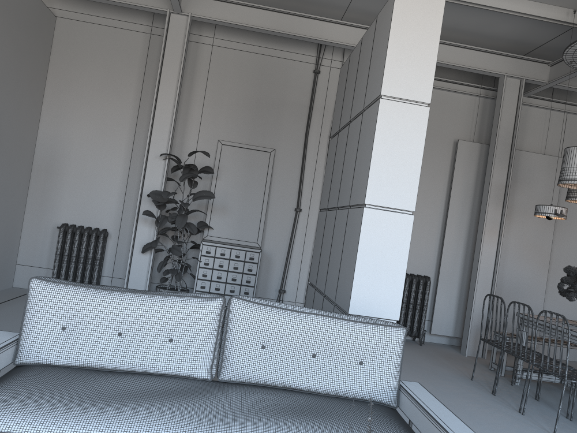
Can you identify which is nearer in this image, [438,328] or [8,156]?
[8,156]

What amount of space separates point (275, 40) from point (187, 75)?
136 cm

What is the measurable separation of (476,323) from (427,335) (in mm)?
822

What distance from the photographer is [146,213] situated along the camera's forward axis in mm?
6080

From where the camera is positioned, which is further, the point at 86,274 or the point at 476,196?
the point at 476,196

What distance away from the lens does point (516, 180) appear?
7.55m

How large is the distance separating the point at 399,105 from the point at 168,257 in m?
4.05

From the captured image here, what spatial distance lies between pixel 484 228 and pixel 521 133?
1.84m

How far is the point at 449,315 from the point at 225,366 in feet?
17.9

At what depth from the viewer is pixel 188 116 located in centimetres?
723

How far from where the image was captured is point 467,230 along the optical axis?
7467 millimetres

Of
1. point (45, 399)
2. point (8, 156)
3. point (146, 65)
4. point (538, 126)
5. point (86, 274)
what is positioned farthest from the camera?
point (538, 126)

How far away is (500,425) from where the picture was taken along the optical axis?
4250mm

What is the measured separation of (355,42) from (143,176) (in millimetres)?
3297

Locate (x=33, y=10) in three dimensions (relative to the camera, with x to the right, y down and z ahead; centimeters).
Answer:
(-316, -255, 631)

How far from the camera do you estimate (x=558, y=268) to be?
25.6ft

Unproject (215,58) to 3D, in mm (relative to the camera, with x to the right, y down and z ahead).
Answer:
(-1039, -2246, 7274)

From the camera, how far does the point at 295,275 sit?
290 inches

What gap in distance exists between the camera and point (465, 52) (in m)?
6.99

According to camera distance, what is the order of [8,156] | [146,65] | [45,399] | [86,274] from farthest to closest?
1. [146,65]
2. [86,274]
3. [8,156]
4. [45,399]

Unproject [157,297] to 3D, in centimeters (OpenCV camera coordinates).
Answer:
(-69, 42, 269)

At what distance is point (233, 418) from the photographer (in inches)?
87.3
